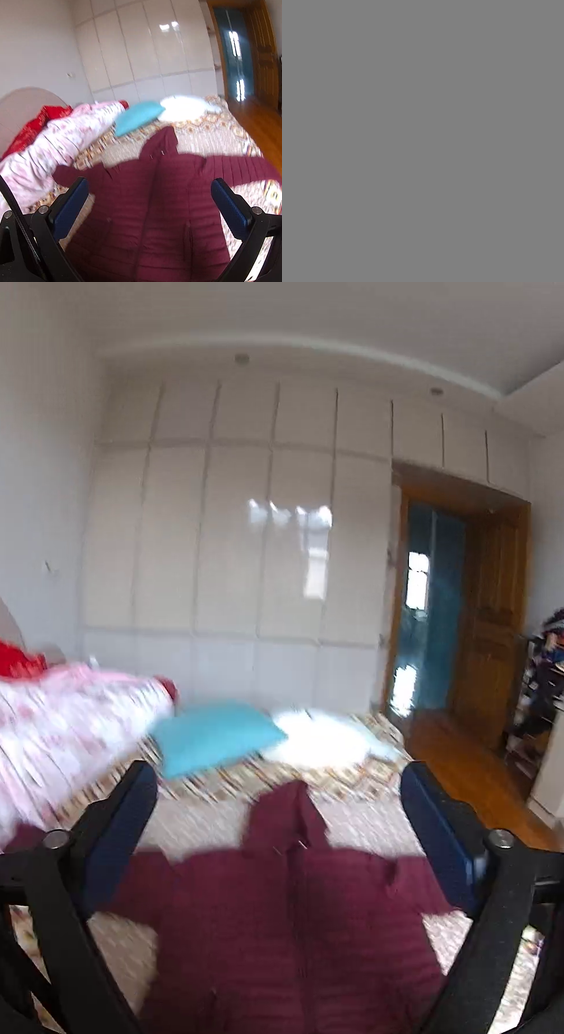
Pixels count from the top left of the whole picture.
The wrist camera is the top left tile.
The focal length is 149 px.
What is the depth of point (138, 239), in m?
0.353
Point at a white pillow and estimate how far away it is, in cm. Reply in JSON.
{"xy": [186, 107], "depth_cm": 110.0}
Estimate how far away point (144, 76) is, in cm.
220.1
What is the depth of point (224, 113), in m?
1.042
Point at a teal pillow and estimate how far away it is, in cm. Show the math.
Position in the image: (139, 116)
Edges: (115, 127), (160, 104)
Span in pixels = sqrt((160 - 115)^2 + (127 - 104)^2) = 51 px
True span: about 39.2 cm
Depth = focal length * true span / span in pixels = 149 * 39.2 / 51 = 114.5 cm
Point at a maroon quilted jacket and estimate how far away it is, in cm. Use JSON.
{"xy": [148, 200], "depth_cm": 46.7}
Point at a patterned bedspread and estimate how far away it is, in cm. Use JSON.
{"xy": [213, 133], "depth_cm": 81.8}
